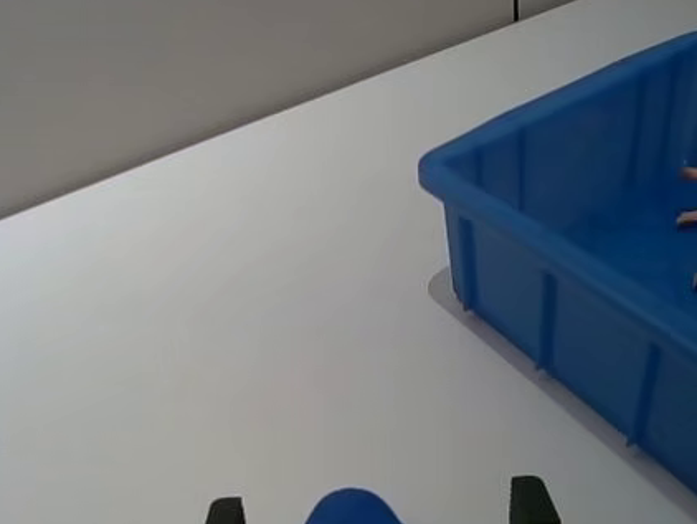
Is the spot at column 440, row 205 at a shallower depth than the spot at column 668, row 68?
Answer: Nope.
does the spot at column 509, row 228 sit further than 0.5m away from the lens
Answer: Nope.
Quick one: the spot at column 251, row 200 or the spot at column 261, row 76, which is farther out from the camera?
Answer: The spot at column 261, row 76.
